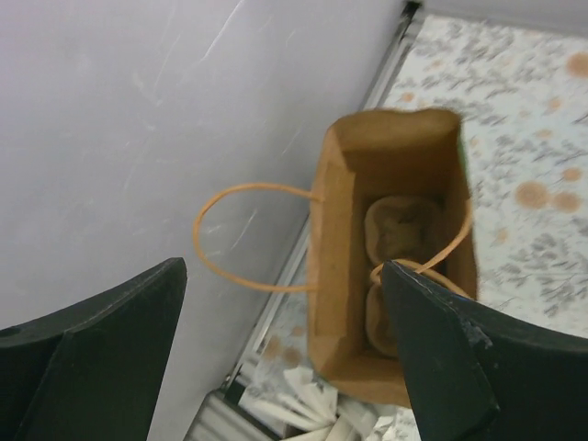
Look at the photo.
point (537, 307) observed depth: 45.4 cm
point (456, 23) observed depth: 57.9 cm
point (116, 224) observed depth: 28.9 cm
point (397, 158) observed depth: 34.9 cm
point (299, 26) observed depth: 39.7 cm
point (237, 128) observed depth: 37.3 cm
